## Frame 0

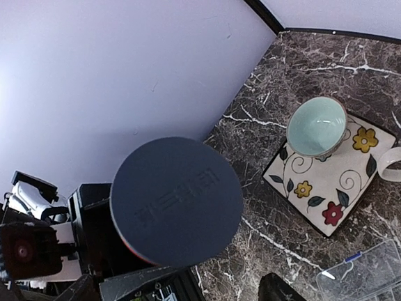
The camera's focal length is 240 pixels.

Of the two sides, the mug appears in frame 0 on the right.
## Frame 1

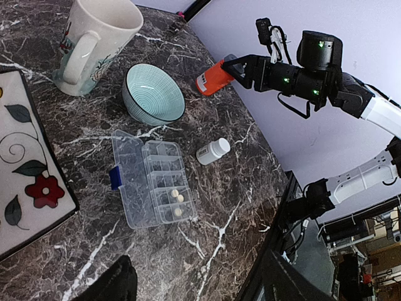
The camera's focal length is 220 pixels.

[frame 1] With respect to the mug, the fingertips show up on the right side of the frame.
